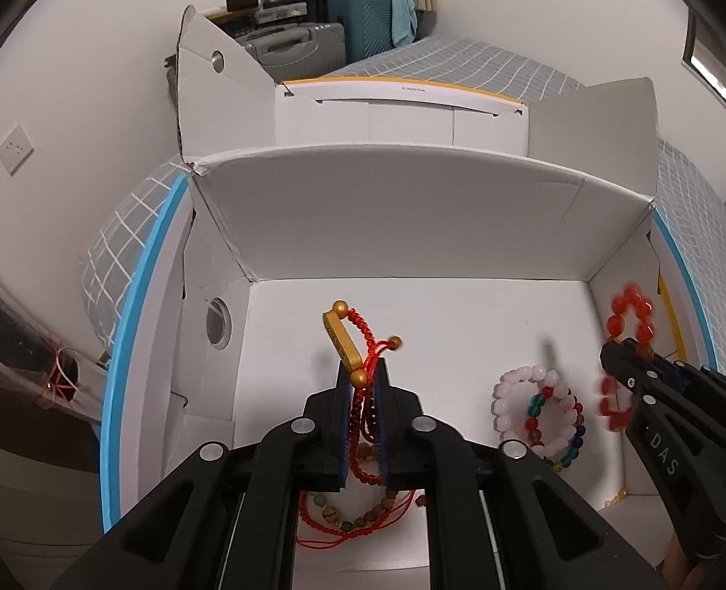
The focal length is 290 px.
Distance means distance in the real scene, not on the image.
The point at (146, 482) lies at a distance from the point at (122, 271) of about 26.5 centimetres.
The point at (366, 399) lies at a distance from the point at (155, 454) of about 9.7 centimetres.
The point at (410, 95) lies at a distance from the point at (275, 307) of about 30.4 centimetres.
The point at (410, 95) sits 30.5 centimetres from the camera.
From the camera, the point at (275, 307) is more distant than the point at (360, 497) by 6.6 centimetres.
